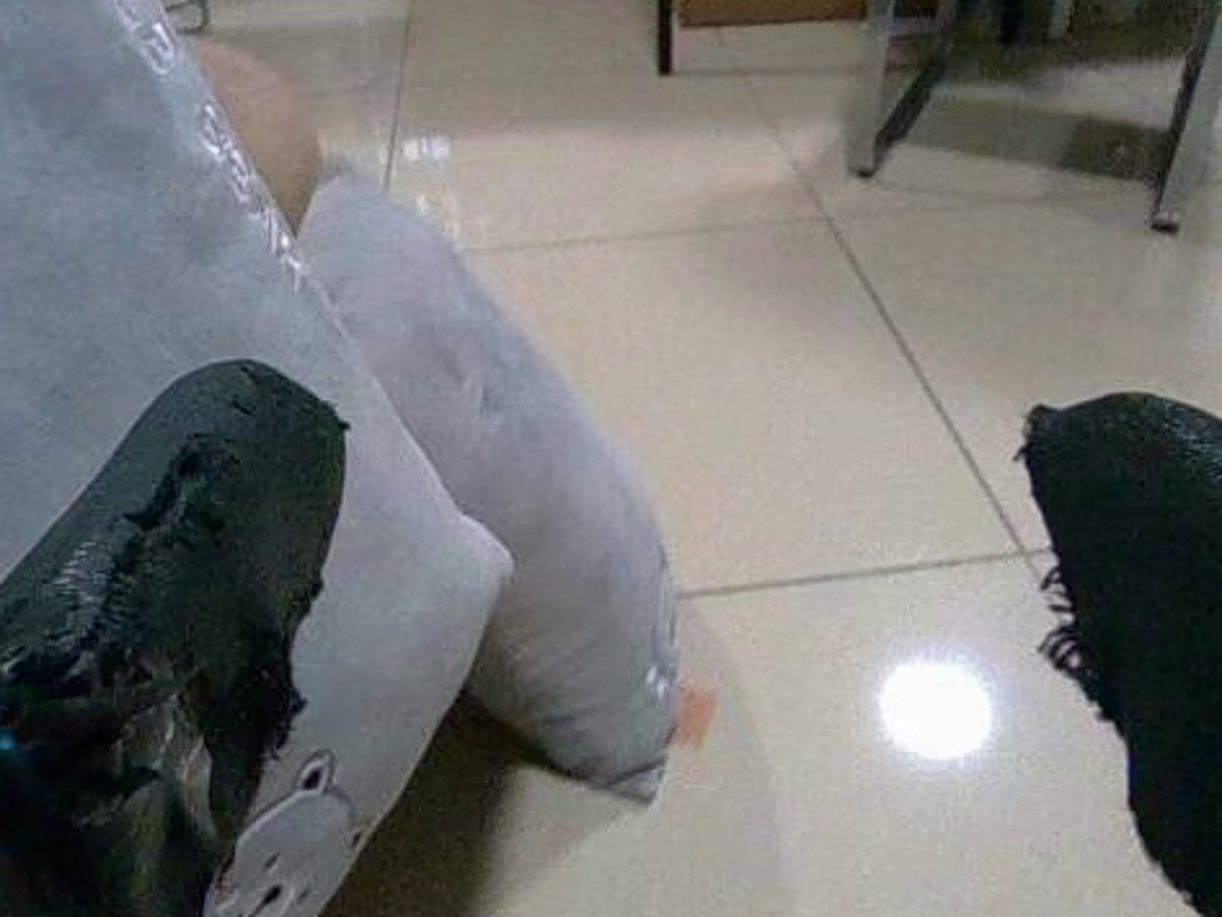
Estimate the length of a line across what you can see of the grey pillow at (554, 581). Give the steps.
True size: about 38.7 cm
Opposite edges: (415, 215), (635, 794)
Apparent size = sqrt((635 - 415)^2 + (794 - 215)^2) = 619 px
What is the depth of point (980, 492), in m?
0.882
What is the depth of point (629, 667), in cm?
64.1
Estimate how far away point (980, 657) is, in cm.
75.4
